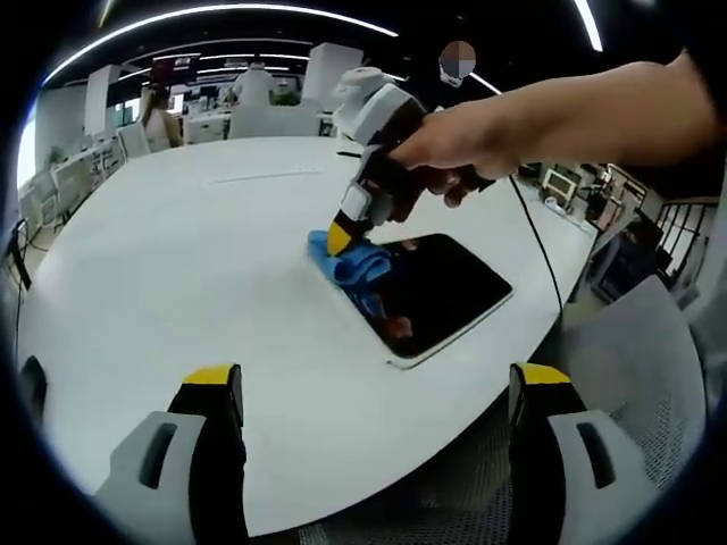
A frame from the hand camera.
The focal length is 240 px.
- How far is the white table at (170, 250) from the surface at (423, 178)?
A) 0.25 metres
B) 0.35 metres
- B
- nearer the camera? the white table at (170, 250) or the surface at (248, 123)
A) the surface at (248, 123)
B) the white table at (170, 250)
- B
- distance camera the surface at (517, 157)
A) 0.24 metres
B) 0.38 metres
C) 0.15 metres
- C
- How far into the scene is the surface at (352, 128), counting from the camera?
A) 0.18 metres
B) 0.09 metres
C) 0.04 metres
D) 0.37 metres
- A
